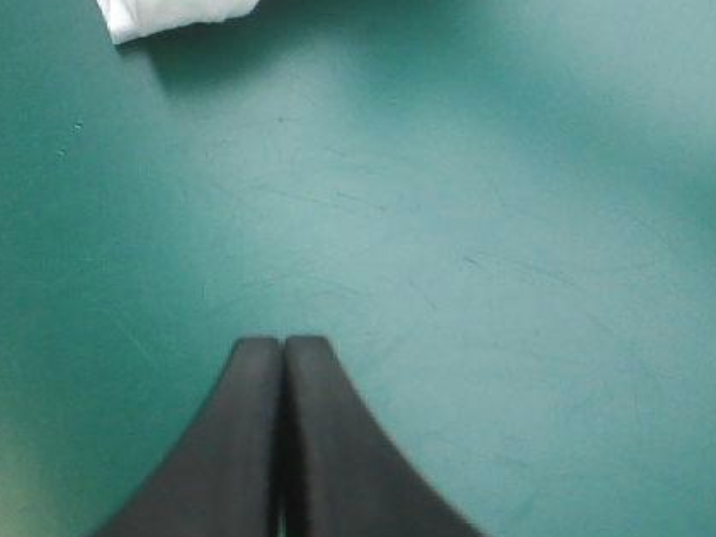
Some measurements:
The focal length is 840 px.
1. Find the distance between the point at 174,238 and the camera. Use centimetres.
Somewhere near 35.2 centimetres.
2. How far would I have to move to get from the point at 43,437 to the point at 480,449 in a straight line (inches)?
6.8 inches or so.
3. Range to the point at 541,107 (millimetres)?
It's about 370 millimetres away.
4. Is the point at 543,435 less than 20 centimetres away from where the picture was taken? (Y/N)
N.
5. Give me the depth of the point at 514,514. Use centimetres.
I'd say 34.7 centimetres.
